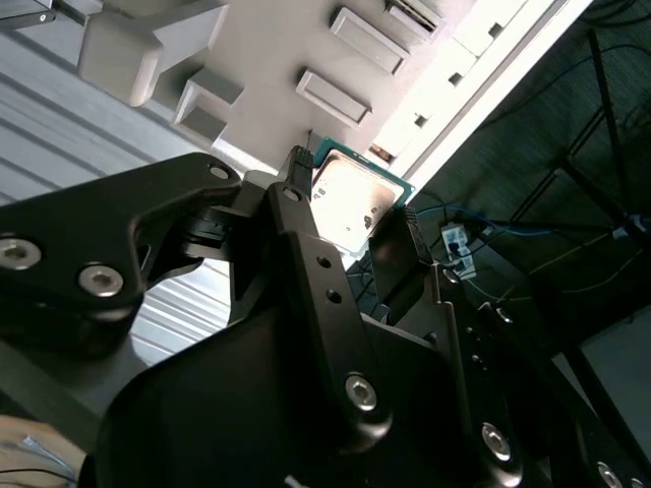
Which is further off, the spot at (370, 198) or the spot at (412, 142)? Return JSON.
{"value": "spot at (412, 142)"}
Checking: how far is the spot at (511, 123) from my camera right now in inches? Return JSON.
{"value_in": 45.8}
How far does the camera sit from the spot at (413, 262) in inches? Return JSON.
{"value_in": 5.2}
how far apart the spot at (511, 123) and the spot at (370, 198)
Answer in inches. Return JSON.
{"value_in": 46.8}
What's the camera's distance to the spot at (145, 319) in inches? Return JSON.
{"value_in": 18.8}
